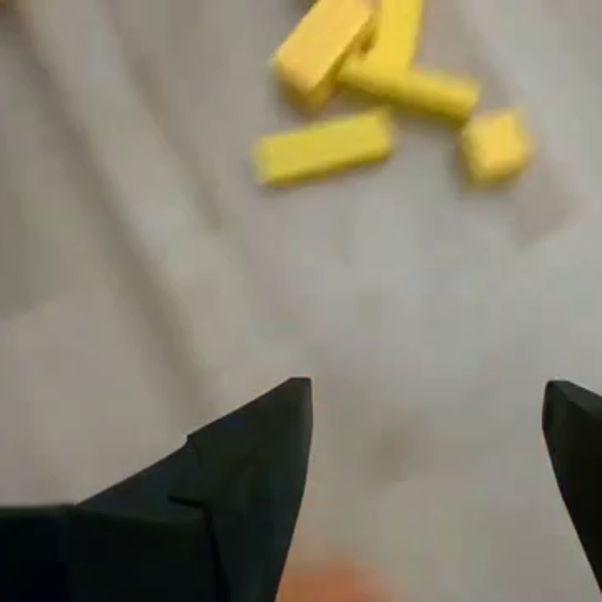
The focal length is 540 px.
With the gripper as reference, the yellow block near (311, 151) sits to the left.
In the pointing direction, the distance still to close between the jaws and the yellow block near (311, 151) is 217mm.
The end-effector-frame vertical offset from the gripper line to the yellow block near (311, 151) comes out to 29mm up.
